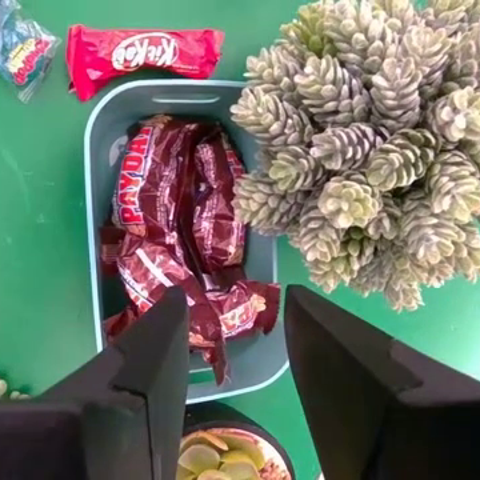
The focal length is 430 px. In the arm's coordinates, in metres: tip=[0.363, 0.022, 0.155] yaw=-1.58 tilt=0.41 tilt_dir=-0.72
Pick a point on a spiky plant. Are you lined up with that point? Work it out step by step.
Spiky plant: pixel (399, 120)
Where the gripper would land: (153, 264)
Gap right in the picture ≈ 0.079 m
Gap up in the picture ≈ 0.061 m
Picture right, in the arm's axes = (cos(yaw), sin(yaw)) = (cos(-1.58), sin(-1.58)) = (-0.009, -1.000)
Picture up, in the arm's axes = (-sin(yaw), cos(yaw)) = (1.000, -0.009)
Move = gap right × picture right + gap up × picture up = 0.079 × (-0.009, -1.000) + 0.061 × (1.000, -0.009) = (0.060, -0.080) m
Goal = tip + move = (0.363, 0.022) + (0.060, -0.080) = (0.423, -0.058) m
Length of the move = √(0.060² + (-0.080)²) = 0.100 m
Lined up (within 0.02 m)? 0.100 ≥ 0.02, so no
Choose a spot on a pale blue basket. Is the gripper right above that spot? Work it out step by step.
Pale blue basket: pixel (142, 99)
Where the gripper would land: (153, 264)
Gap right in the picture ≈ -0.006 m
Gap up in the picture ≈ 0.080 m
Picture right, in the arm's axes = (cos(yaw), sin(yaw)) = (cos(-1.58), sin(-1.58)) = (-0.009, -1.000)
Picture up, in the arm's axes = (-sin(yaw), cos(yaw)) = (1.000, -0.009)
Move = gap right × picture right + gap up × picture up = -0.006 × (-0.009, -1.000) + 0.080 × (1.000, -0.009) = (0.080, 0.005) m
Goal = tip + move = (0.363, 0.022) + (0.080, 0.005) = (0.443, 0.027) m
Length of the move = √(0.080² + 0.005²) = 0.080 m
Lined up (within 0.02 m)? 0.080 ≥ 0.02, so no
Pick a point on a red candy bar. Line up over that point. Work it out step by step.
Red candy bar: pixel (106, 52)
Where the gripper would land: (153, 264)
Gap right in the picture ≈ -0.022 m
Gap up in the picture ≈ 0.108 m
Picture right, in the arm's axes = (cos(yaw), sin(yaw)) = (cos(-1.58), sin(-1.58)) = (-0.009, -1.000)
Picture up, in the arm's axes = (-sin(yaw), cos(yaw)) = (1.000, -0.009)
Move = gap right × picture right + gap up × picture up = -0.022 × (-0.009, -1.000) + 0.108 × (1.000, -0.009) = (0.108, 0.021) m
Goal = tip + move = (0.363, 0.022) + (0.108, 0.021) = (0.471, 0.043) m
Length of the move = √(0.108² + 0.021²) = 0.110 m
Lined up before the move (within 0.02 m)? 0.110 ≥ 0.02, so no
